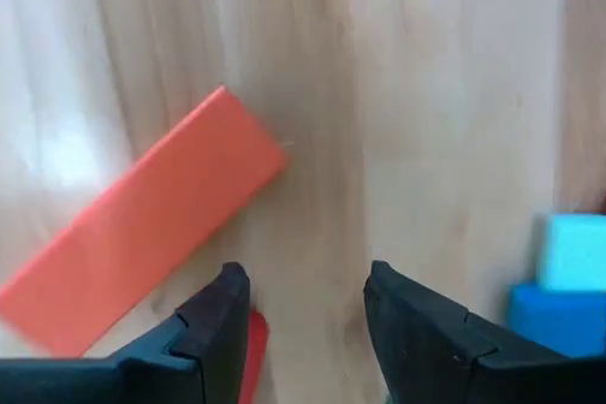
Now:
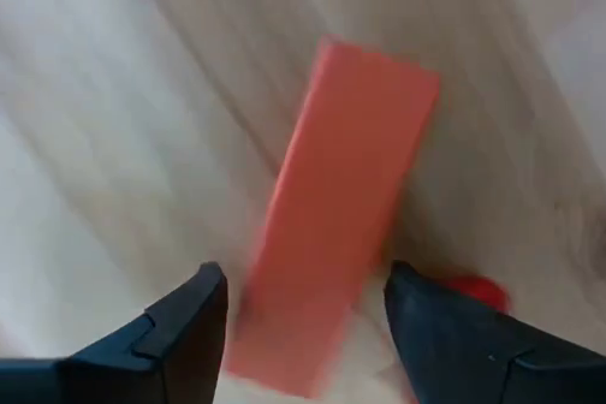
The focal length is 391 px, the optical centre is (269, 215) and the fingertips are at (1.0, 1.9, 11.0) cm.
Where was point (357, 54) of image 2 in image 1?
[237, 104]
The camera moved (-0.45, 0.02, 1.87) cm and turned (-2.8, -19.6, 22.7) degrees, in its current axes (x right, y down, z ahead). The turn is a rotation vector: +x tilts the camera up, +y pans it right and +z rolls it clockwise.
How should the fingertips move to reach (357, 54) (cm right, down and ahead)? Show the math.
Same point in image 1: (237, 104)
Lens distortion: small
Without the rotation = (237, 104) rotated by (2.8, 19.6, -22.7) degrees = (324, 77)
Disparity in x = 324 - 357 = -33 px
Pixels from centre = 324 - 269 = 55 px
Depth = (focal length × move right - pixels from centre × move ahead) / disparity = (391 × (-0.45) - 55 × 1.87) / (-33) = (-175.95 - 102.85) / (-33) = -278.8 / (-33) = 8.4 cm
Right of the camera = (x - centre x) × depth / focal length = (357 - 269) × 8.4 / 391 = 1.9 cm
Down from the camera = (y - centre y) × depth / focal length = (54 - 215) × 8.4 / 391 = -3.5 cm
From the fingertips = (right, down, depth) - fingertips = (1.9, -3.5, 8.4) - (1.0, 1.9, 11.0) = (0.9, -5.4, -2.6) cm
Between the fingers? no
